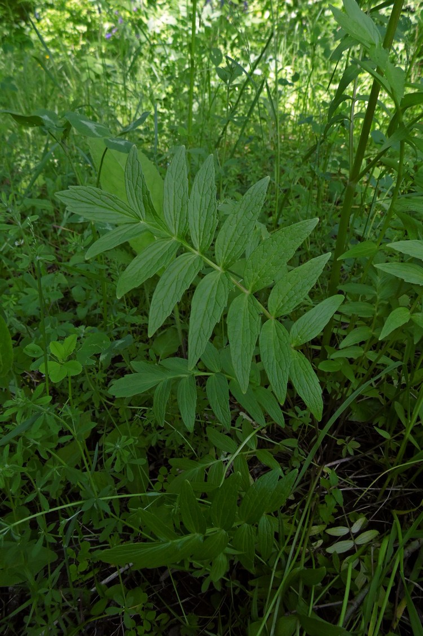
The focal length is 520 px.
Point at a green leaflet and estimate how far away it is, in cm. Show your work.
Position in the image: (151, 552)
Edges: (95, 557), (199, 544)
Size in the image = √((199 - 95)² + (557 - 544)²) = 105 px
True size ≈ 6.0 cm
Distance from the camera = focal length × true size / size in the image = 520 × 6.0 / 105 = 29.7 cm
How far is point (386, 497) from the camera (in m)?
0.420
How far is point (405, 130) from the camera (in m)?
0.323
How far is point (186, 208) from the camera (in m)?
0.328
